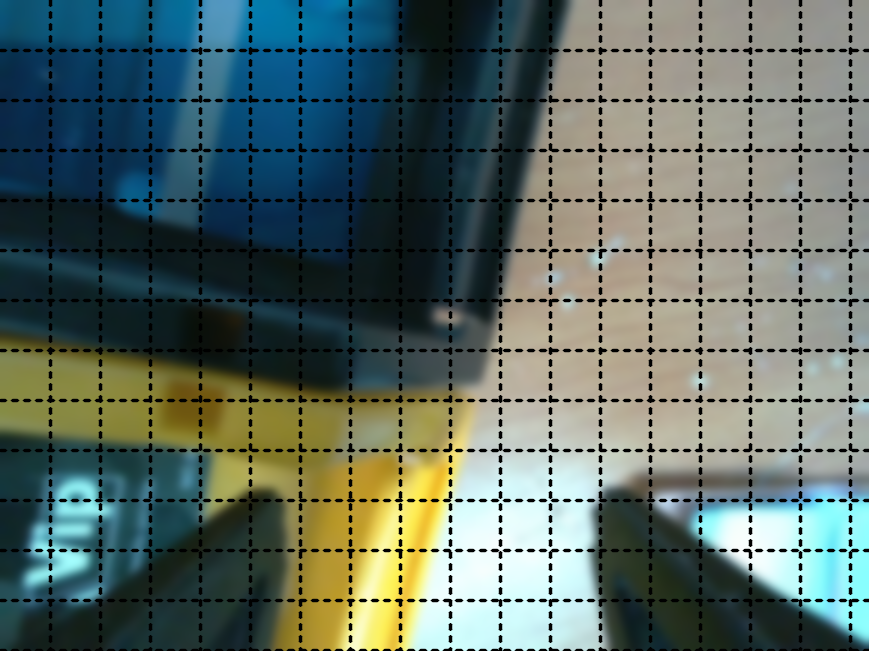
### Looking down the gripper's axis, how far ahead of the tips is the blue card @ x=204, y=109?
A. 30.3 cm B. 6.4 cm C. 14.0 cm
B. 6.4 cm

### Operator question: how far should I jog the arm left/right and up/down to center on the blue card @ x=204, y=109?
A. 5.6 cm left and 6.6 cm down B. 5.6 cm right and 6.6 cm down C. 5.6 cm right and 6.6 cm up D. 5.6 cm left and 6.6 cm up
D. 5.6 cm left and 6.6 cm up

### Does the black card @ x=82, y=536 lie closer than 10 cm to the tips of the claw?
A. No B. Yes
B. Yes

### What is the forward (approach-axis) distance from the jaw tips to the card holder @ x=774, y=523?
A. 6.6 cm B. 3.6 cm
A. 6.6 cm

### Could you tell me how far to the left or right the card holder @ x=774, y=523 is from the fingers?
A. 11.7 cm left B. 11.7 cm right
B. 11.7 cm right

